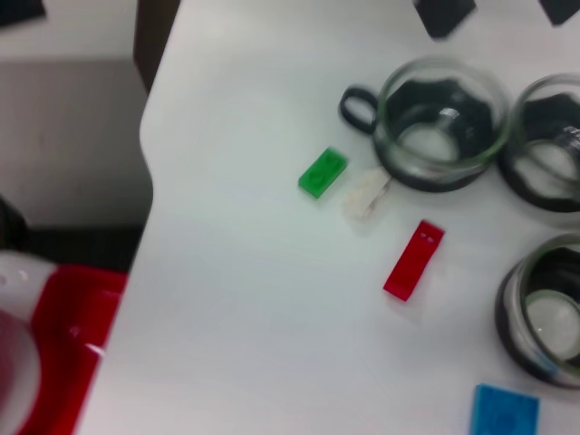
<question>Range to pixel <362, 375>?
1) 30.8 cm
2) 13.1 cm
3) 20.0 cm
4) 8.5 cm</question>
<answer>1</answer>
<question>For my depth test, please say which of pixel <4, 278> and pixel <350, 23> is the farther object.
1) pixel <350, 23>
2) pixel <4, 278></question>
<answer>2</answer>
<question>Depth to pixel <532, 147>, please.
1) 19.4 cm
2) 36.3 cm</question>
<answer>2</answer>
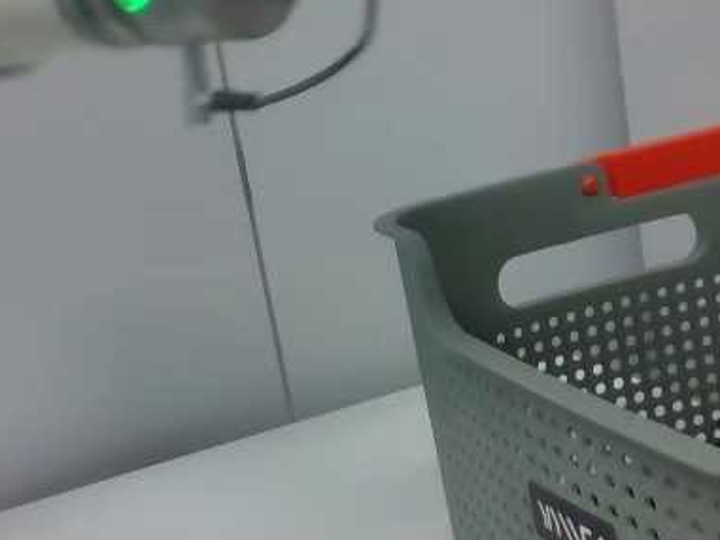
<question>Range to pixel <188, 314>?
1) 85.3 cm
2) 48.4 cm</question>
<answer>1</answer>
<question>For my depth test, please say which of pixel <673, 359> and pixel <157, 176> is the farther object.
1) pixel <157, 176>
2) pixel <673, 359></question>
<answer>1</answer>
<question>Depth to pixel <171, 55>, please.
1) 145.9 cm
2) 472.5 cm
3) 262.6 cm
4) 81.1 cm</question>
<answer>4</answer>
